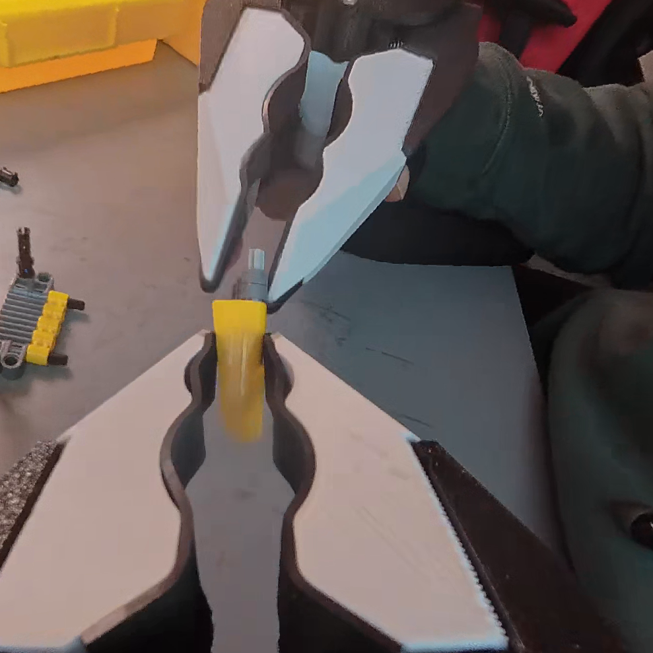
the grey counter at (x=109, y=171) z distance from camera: 30.4 centimetres
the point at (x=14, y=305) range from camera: 21.2 centimetres
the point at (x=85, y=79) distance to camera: 35.8 centimetres
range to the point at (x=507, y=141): 33.0 centimetres
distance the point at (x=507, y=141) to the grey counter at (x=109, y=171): 22.4 centimetres
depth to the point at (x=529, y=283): 40.2 centimetres
